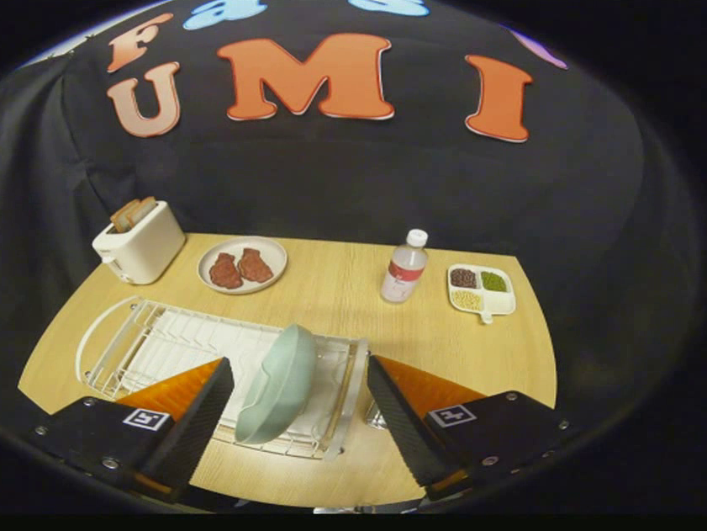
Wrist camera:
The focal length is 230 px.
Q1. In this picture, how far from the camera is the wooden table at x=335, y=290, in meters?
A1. Approximately 0.478 meters.

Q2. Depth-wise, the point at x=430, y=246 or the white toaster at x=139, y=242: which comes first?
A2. The white toaster at x=139, y=242.

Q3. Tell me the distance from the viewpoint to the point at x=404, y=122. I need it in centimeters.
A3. Approximately 38.5 centimeters.

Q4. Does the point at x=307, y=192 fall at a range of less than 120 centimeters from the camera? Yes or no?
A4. Yes.

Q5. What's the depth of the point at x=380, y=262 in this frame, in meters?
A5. Approximately 0.547 meters.

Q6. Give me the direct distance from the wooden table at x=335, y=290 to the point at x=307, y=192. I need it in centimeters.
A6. Approximately 22.9 centimeters.

